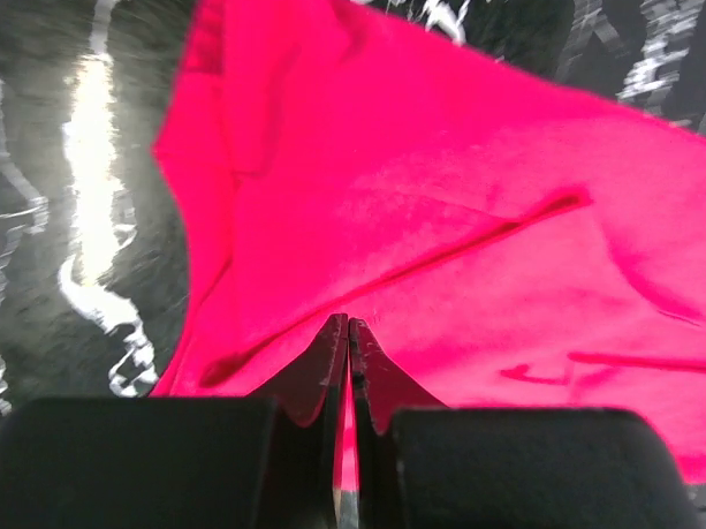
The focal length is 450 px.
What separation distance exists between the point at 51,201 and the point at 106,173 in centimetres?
2.1

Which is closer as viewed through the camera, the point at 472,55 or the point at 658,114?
the point at 472,55

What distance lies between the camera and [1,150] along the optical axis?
146 millimetres

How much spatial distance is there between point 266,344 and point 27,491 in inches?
6.02

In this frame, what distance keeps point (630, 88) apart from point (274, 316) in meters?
0.184

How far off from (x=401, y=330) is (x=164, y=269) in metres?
0.101

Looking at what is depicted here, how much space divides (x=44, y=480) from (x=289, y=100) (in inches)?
5.53

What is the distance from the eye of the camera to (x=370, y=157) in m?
0.160

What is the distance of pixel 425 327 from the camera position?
0.645 ft

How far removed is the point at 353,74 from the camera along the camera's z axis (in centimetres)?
15.2

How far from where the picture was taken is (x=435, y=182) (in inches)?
6.56

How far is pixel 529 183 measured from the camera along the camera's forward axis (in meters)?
0.176

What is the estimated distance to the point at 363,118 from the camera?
6.14 inches

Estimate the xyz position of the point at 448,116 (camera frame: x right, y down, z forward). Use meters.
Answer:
(0.034, -0.052, 0.158)

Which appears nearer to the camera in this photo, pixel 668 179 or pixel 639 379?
pixel 668 179

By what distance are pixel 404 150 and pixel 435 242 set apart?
0.136ft

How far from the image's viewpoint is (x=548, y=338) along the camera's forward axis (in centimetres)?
21.4

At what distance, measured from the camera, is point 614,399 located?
0.276m

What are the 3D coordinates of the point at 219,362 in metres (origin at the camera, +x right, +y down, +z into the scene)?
(-0.055, 0.040, 0.184)

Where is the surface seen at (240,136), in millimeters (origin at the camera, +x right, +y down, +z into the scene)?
(-39, -44, 157)

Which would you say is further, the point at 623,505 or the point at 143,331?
the point at 143,331

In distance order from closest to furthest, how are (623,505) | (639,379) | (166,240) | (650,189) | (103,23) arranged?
(623,505) → (103,23) → (166,240) → (650,189) → (639,379)

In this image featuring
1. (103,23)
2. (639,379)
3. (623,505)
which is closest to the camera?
(623,505)
